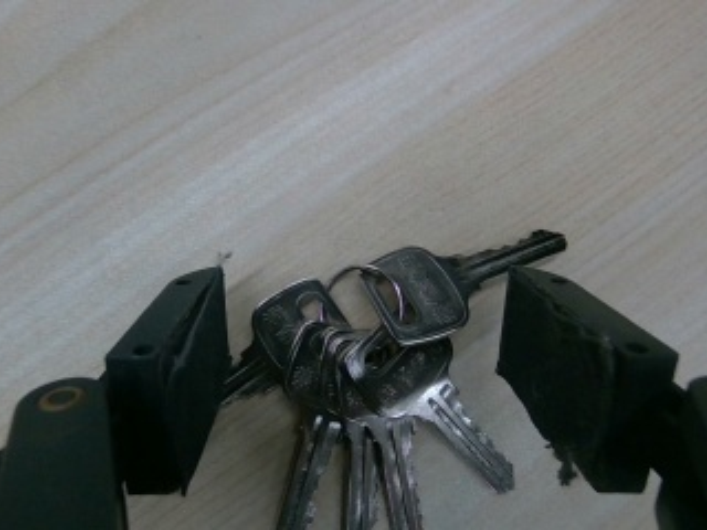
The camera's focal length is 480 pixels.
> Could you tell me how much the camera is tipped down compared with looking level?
82 degrees
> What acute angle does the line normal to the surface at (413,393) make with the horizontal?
78 degrees
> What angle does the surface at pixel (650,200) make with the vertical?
90 degrees
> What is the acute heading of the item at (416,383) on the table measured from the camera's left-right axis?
34 degrees
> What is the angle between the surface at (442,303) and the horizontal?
22 degrees
